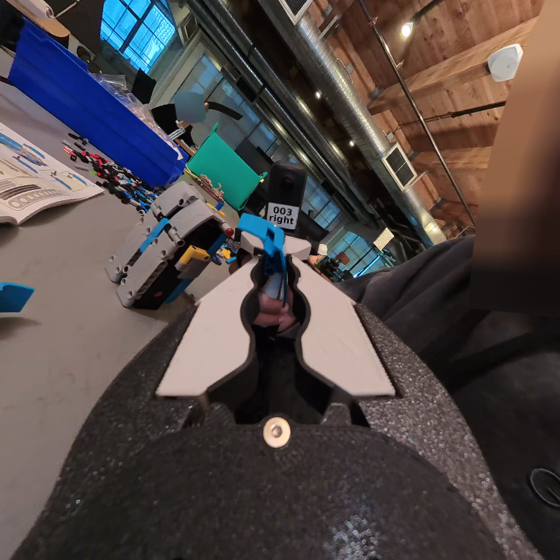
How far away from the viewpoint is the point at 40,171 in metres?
0.264

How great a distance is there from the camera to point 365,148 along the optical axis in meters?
3.785

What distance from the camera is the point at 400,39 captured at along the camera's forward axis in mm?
2844

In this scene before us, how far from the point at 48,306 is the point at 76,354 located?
0.135ft

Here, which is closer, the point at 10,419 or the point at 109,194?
the point at 10,419

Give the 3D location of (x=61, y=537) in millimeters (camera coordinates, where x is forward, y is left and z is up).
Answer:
(40, 37, -44)

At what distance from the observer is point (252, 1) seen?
152.89 inches

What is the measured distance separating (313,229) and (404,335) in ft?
4.532

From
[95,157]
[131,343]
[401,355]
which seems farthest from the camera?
[95,157]

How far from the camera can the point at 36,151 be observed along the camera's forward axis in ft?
0.968

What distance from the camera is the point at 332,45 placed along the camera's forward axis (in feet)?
11.140

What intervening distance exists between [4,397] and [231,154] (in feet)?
5.079

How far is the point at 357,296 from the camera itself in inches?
16.87

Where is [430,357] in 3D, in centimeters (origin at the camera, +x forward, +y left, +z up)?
(26.9, -17.2, -8.9)

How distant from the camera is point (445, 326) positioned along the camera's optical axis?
275 mm

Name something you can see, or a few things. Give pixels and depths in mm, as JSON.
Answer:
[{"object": "grey-and-blue brick model", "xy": [169, 251], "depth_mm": 194}, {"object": "tabletop", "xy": [60, 333], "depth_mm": 150}]

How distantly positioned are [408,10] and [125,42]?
545.6 centimetres
